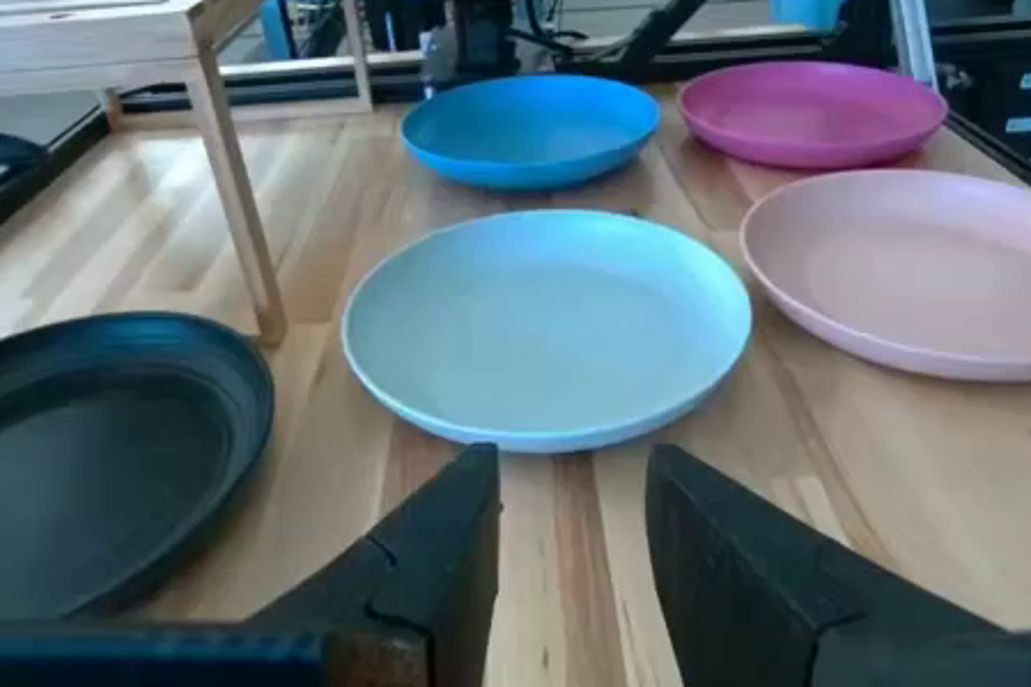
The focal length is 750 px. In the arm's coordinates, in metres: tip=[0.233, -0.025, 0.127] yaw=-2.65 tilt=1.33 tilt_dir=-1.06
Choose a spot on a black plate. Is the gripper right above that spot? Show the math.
Black plate: pixel (5, 469)
Where the gripper would land: below the image
Gap right in the image ≈ -0.246 m
Gap up in the image ≈ 0.159 m
Image right, in the arm's axes = (cos(yaw), sin(yaw)) = (cos(-2.65), sin(-2.65)) = (-0.882, -0.472)
Image up, in the arm's axes = (-sin(yaw), cos(yaw)) = (0.472, -0.882)
Move = gap right * image right + gap up * image up = -0.246 * (-0.882, -0.472) + 0.159 * (0.472, -0.882) = (0.292, -0.024) m
Target = tip + move = (0.233, -0.025) + (0.292, -0.024) = (0.525, -0.049) m
Distance to move = sqrt(0.292^2 + (-0.024)^2) = 0.293 m
Lined up (within 0.02 m)? 0.293 >= 0.02, so no
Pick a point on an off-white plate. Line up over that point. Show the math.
Off-white plate: pixel (547, 325)
Where the gripper would land: below the image
Gap right in the image ≈ -0.005 m
Gap up in the image ≈ 0.251 m
Image right, in the arm's axes = (cos(yaw), sin(yaw)) = (cos(-2.65), sin(-2.65)) = (-0.882, -0.472)
Image up, in the arm's axes = (-sin(yaw), cos(yaw)) = (0.472, -0.882)
Move = gap right * image right + gap up * image up = -0.005 * (-0.882, -0.472) + 0.251 * (0.472, -0.882) = (0.123, -0.219) m
Target = tip + move = (0.233, -0.025) + (0.123, -0.219) = (0.356, -0.244) m
Distance to move = sqrt(0.123^2 + (-0.219)^2) = 0.251 m
Lined up before the move (within 0.02 m)? 0.251 >= 0.02, so no
